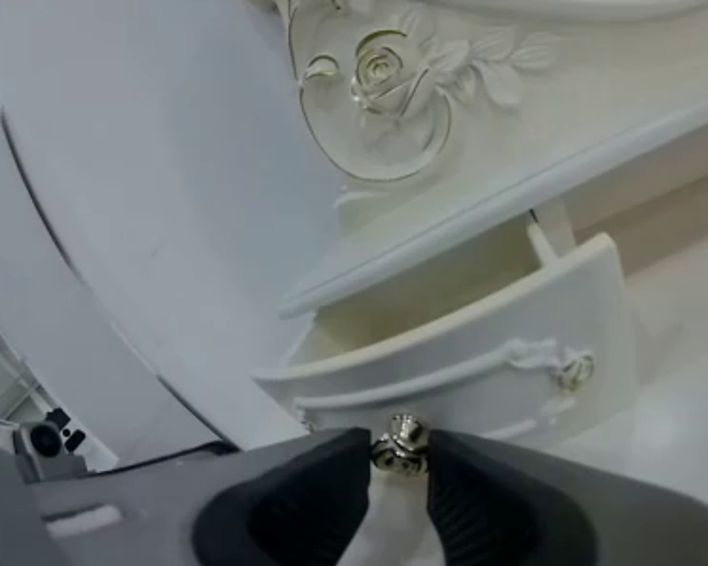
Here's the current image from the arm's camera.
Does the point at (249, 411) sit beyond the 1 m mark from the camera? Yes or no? no
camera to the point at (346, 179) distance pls approx. 0.257 m
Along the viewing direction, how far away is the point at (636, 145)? approx. 0.073 m
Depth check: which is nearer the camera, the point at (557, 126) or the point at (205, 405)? the point at (557, 126)
